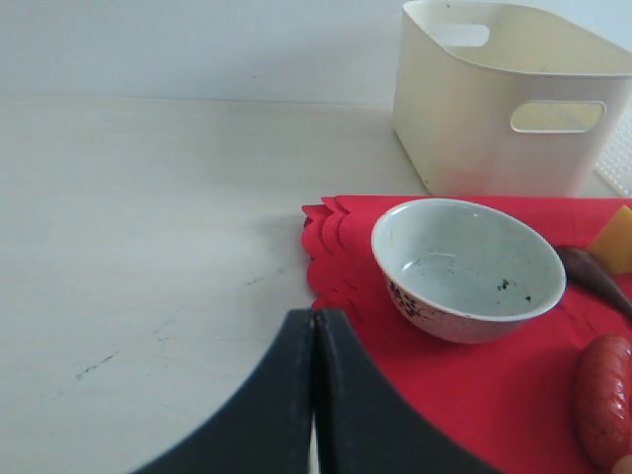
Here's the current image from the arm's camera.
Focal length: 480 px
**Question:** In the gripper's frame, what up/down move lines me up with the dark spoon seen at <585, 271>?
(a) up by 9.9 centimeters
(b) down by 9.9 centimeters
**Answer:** b

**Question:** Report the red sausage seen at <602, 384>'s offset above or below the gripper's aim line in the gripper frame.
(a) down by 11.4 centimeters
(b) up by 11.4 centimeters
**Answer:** a

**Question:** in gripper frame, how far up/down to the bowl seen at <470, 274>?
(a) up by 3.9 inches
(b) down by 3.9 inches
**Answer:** b

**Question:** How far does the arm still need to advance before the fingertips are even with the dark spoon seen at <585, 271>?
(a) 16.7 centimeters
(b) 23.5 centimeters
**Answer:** b

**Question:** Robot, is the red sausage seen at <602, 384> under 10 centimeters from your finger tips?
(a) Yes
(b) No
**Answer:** b

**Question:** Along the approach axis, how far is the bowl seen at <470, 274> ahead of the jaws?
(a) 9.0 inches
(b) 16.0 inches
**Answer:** a

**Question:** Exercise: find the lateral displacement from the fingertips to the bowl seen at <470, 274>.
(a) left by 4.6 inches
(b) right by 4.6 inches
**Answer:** b

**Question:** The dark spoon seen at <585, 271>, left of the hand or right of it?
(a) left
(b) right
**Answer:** b

